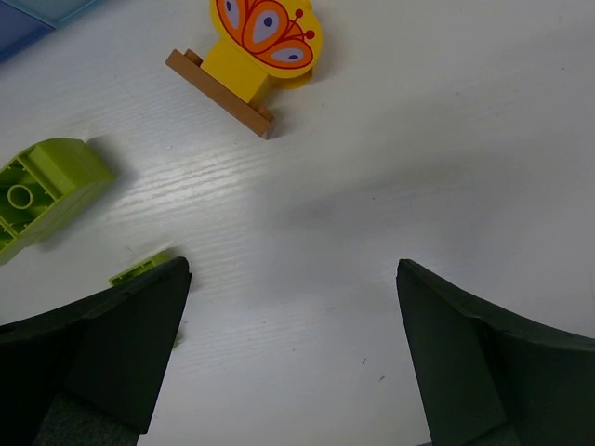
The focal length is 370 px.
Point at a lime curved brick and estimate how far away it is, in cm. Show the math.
Position in the image: (42, 190)
Edges: (11, 160), (62, 225)
Size in pixels = √((62 − 11)² + (225 − 160)²) = 83 px
True size ≈ 4.8 cm
Distance from the camera = focal length × true size ÷ size in pixels = 370 × 4.8 ÷ 83 = 21.4 cm
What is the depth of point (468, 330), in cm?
8.3
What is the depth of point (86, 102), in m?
0.22
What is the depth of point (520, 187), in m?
0.23
